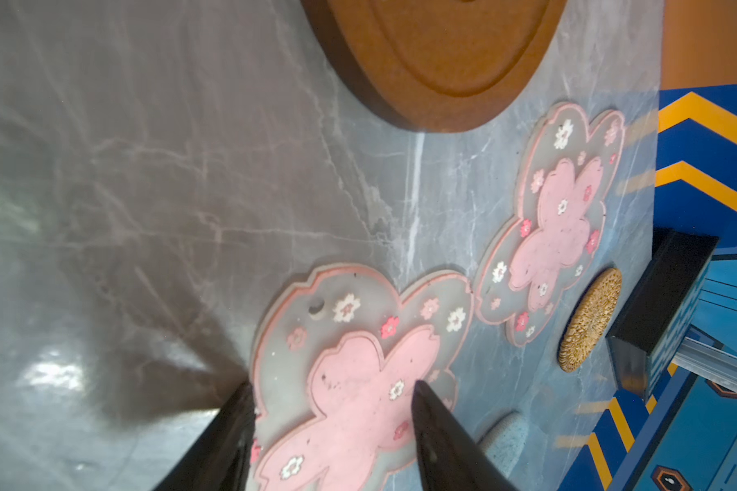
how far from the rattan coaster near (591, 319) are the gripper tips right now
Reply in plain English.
The distance separating the rattan coaster near (591, 319) from the fingertips is 0.306 meters.
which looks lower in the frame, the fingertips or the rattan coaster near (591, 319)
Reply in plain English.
The fingertips are lower in the frame.
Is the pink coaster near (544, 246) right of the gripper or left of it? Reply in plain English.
Compared with the jaws, the pink coaster near (544, 246) is off to the right.
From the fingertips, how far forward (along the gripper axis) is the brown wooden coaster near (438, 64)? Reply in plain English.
Moving straight along its axis, the tool tip reaches the level of the brown wooden coaster near (438, 64) after 0.036 meters.
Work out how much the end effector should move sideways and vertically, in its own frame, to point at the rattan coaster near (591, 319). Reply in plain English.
In the gripper's frame, pointing the fingers straight at the rattan coaster near (591, 319) calls for a shift of 0.253 meters right and 0.096 meters down.
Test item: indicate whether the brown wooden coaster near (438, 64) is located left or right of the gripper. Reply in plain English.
Compared with the jaws, the brown wooden coaster near (438, 64) is off to the right.
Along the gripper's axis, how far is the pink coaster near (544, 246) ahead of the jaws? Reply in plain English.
For the fingertips to be even with the pink coaster near (544, 246), the arm must advance 0.093 meters.
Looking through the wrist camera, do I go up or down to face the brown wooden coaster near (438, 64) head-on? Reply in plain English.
In image space, the end effector points at the brown wooden coaster near (438, 64) after moving up.
